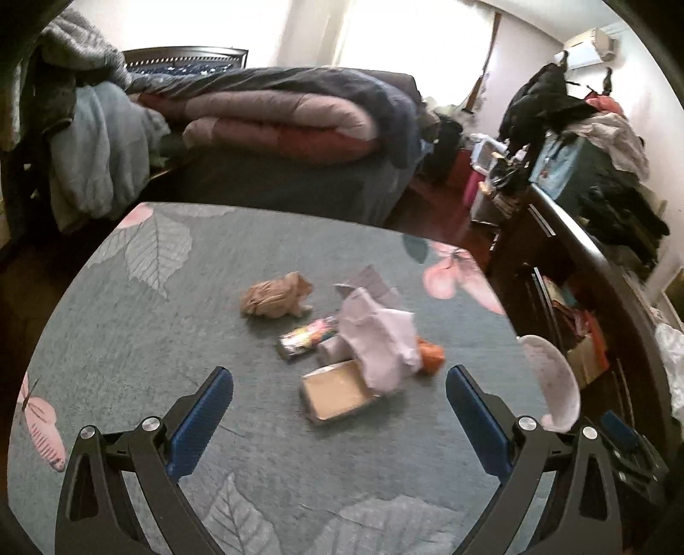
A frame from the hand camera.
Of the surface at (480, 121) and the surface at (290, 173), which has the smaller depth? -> the surface at (290, 173)
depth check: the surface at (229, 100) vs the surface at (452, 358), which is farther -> the surface at (229, 100)
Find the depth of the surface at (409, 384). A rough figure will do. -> 21 centimetres
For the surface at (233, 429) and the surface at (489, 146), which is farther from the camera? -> the surface at (489, 146)
